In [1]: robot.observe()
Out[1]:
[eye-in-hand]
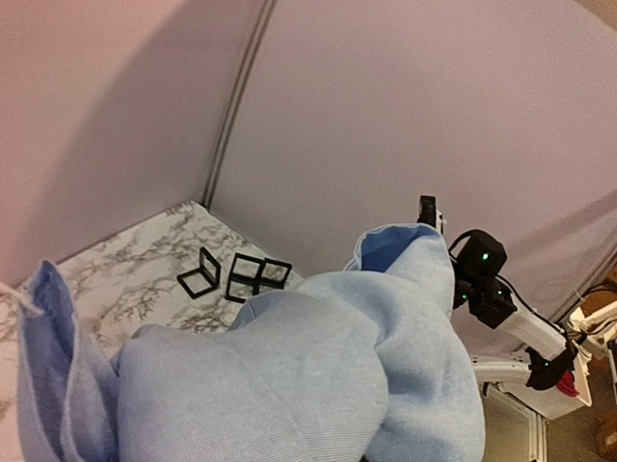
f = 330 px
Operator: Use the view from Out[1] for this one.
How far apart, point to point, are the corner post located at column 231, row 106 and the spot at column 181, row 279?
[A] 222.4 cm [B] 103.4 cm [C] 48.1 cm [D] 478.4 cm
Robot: C
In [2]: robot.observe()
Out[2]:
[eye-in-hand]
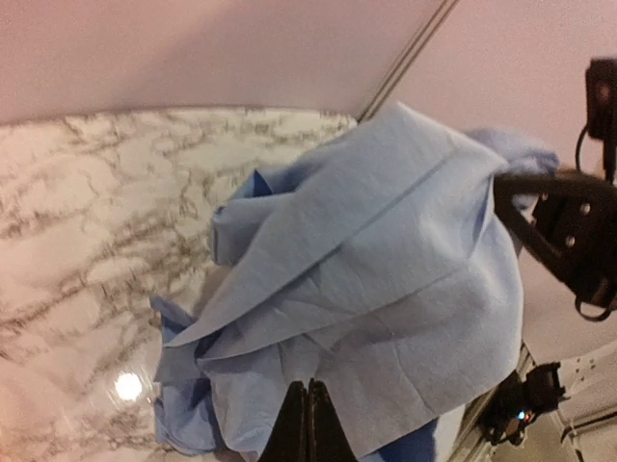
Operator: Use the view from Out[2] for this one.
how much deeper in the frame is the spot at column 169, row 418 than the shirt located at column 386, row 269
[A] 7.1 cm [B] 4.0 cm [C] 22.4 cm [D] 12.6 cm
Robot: D
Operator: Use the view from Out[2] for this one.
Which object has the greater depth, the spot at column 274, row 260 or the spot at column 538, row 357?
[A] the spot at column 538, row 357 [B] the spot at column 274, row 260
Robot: A
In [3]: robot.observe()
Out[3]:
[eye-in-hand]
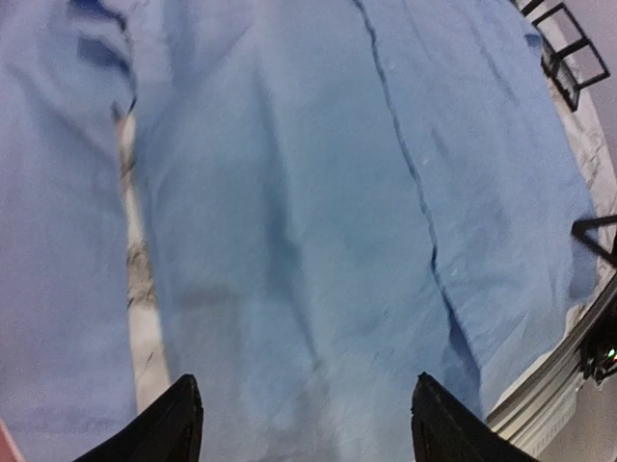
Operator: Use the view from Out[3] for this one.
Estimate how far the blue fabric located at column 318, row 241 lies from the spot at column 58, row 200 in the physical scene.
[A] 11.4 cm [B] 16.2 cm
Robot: B
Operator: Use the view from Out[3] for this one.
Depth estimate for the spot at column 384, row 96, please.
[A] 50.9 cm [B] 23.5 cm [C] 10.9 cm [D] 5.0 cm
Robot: B
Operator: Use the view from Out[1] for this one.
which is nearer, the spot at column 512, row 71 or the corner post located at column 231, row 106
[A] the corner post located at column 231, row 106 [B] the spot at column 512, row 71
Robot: B
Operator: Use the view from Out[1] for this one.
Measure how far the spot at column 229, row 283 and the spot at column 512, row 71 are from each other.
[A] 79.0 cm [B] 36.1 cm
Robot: A
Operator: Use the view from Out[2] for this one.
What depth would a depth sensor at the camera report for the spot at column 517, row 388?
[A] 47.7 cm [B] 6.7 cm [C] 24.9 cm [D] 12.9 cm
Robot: A
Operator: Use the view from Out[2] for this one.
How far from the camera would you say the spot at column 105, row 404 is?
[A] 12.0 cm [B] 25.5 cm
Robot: B
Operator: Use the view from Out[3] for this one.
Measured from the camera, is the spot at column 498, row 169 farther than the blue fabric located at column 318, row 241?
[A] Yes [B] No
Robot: A
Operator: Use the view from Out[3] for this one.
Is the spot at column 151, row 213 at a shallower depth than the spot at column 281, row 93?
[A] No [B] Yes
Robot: B
